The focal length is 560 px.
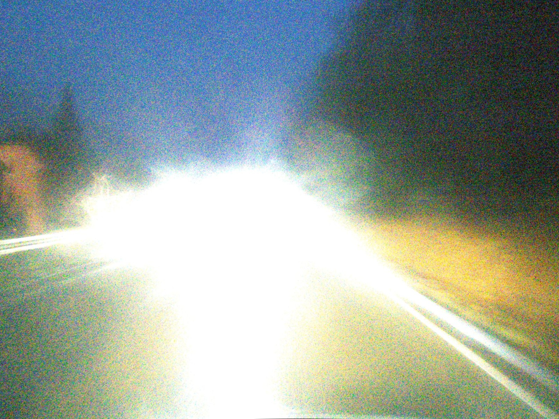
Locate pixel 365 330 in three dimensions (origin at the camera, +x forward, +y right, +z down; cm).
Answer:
(723, 111, 149)

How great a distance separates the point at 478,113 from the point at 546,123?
16.3 feet

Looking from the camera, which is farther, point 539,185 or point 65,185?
point 65,185

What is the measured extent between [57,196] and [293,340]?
5190 cm

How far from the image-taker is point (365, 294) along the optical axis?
10.1 m

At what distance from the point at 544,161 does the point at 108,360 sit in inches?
488

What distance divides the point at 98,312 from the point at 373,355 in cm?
417

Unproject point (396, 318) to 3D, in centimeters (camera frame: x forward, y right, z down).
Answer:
(801, 166, 149)

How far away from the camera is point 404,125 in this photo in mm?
27707

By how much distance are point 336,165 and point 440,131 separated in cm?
3226

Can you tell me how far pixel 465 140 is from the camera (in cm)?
2155

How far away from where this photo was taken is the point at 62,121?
54623mm

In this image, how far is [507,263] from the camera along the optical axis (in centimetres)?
1015

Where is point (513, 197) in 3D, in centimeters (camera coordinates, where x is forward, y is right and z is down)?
(1595, 671, -34)

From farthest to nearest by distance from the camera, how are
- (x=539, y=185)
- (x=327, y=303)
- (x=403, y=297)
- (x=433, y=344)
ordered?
(x=539, y=185)
(x=403, y=297)
(x=327, y=303)
(x=433, y=344)

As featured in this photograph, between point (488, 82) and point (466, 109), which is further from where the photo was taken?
point (466, 109)

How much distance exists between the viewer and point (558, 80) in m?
14.2

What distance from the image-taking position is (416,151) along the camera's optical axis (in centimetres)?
2769

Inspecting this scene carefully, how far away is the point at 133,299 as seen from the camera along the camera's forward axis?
9.35 metres

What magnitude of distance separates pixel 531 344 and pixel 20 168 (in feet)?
200

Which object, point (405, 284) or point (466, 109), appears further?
point (466, 109)

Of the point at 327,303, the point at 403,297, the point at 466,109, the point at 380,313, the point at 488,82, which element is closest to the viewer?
the point at 380,313

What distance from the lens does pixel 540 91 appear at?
14.1 meters
